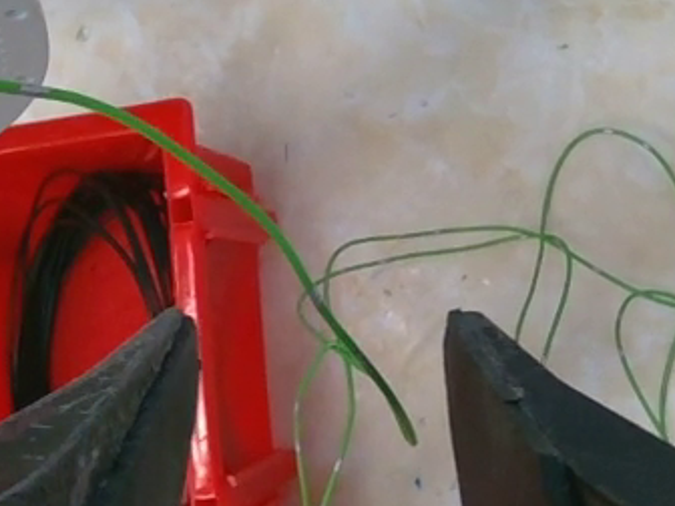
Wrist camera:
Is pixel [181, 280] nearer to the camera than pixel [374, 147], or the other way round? Pixel [181, 280].
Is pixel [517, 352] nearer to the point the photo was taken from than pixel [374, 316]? Yes.
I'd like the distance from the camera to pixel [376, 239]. 32.7 cm.
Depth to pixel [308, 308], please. 33.3 cm.
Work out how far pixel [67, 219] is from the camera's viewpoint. 34.4 cm.
